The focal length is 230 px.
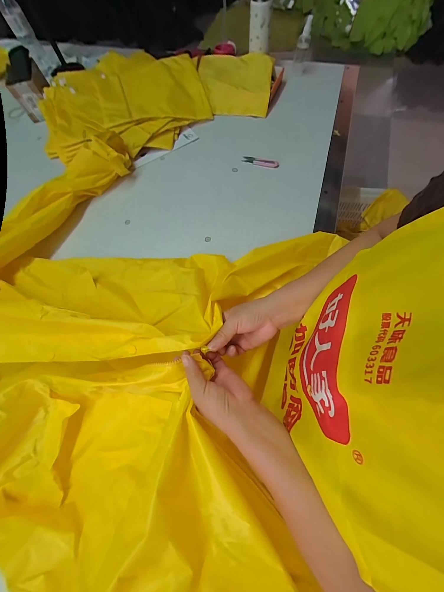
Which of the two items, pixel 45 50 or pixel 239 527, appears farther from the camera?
pixel 45 50

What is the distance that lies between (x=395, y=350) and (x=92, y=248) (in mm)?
632

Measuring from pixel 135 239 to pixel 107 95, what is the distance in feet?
1.773

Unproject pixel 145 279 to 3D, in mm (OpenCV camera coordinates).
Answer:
(-161, -34, 479)

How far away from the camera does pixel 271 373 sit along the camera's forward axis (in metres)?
0.420

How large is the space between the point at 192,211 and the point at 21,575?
66.0 cm

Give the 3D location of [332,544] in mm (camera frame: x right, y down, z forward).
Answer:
(101, 225, 207)

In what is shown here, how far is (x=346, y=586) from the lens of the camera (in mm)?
195

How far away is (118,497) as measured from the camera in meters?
0.279

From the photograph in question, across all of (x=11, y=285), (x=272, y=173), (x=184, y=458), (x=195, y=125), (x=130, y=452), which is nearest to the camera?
(x=184, y=458)

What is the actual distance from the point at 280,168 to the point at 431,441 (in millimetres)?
666

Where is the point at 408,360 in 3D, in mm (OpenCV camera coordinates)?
(122, 42, 150)

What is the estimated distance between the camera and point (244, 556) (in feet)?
0.802

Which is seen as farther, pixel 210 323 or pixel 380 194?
pixel 380 194

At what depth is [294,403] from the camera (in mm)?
316

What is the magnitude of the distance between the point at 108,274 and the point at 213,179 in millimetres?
378

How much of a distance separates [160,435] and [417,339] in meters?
0.297

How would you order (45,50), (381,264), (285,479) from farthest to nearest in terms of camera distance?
(45,50), (285,479), (381,264)

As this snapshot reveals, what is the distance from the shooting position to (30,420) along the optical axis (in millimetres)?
366

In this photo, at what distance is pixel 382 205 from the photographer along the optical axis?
1129mm

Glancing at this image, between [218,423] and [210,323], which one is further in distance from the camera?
[210,323]

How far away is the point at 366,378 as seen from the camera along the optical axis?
168 mm

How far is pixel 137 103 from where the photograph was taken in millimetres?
717
